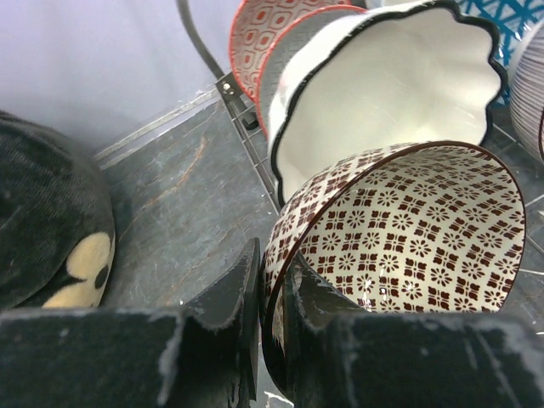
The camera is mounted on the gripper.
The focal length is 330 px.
Is it the point at (133, 110) or the point at (462, 229) that's closer to the camera? Use a full sentence. When the point at (133, 110) and the point at (462, 229) are compared by distance to the camera, the closer is the point at (462, 229).
Less than 6 cm between the lens and the point at (431, 178)? nope
How far back from the lens is the point at (42, 234)? Answer in cm. Use a full sentence. The estimated depth of the point at (42, 234) from the camera is 28.3 cm.
Estimate how far the point at (155, 117) lies from the point at (431, 178) in the physical scene. Answer in cm. Use a full sentence. The vector from the point at (431, 178) to the point at (155, 117) has a length of 43.1 cm.
How far is the point at (155, 117) from where the picture was taken? Answer in cm. Use a full sentence. As far as I can tell, the point at (155, 117) is 48.0 cm from the camera.
What distance is there between the point at (462, 229) and the point at (42, 234)? Answer in cm. Reply in plain English. Straight-line distance, the point at (462, 229) to the point at (42, 234): 31.6 cm.
Depth of the point at (57, 228) from the viewer? Answer in cm. Use a full sentence. The range from the camera to the point at (57, 228) is 29.2 cm.
